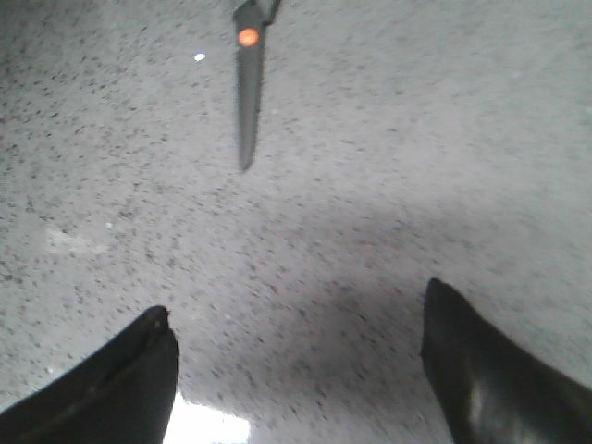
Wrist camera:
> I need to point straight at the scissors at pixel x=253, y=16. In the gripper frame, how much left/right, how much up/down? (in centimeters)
In the gripper frame, pointing the fingers straight at the scissors at pixel x=253, y=16 calls for a shift of 2.8 cm left and 8.4 cm up.
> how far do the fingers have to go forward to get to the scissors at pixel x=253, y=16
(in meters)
Around 0.194 m forward.
